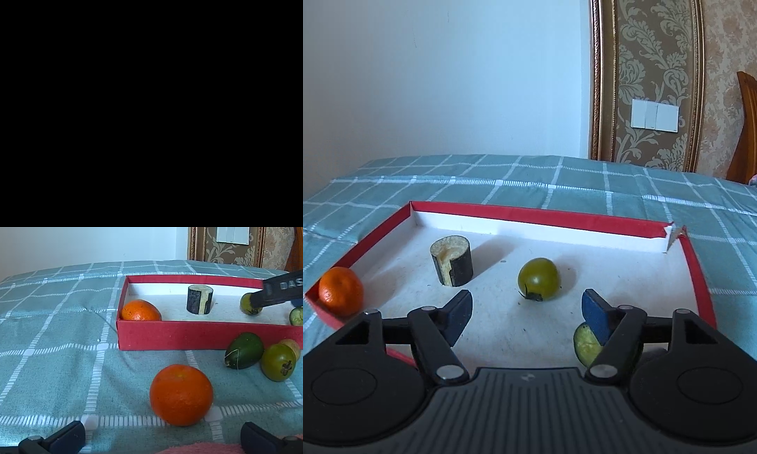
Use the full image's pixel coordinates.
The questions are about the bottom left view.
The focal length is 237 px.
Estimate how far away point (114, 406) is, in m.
0.17
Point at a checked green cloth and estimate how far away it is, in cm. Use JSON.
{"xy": [11, 357], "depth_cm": 22.4}
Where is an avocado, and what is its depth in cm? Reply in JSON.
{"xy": [244, 350], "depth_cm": 20.6}
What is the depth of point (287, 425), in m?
0.16
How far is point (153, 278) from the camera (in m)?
0.37
